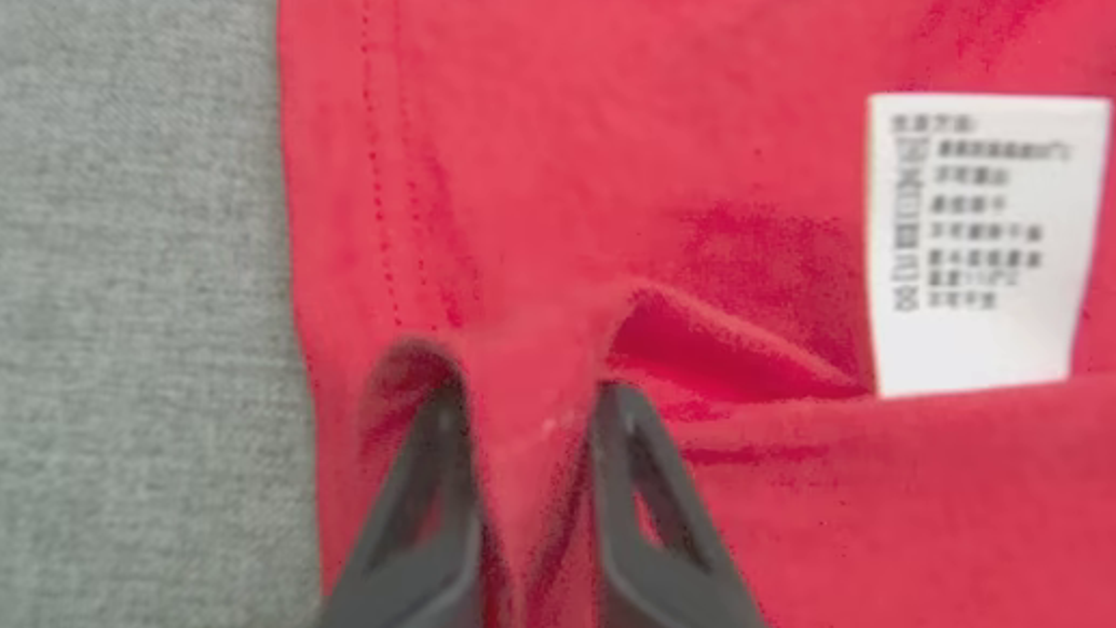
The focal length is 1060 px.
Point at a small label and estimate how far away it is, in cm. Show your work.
Location: (981, 190)
Endpoints: (987, 96), (987, 387)
Size in the image = 387 - 96 = 291 px
True size ~ 3.4 cm
Depth = focal length * true size / size in the image = 1060 * 3.4 / 291 = 12.4 cm
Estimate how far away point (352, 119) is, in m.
0.14
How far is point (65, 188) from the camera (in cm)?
13.1
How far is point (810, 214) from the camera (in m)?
0.15
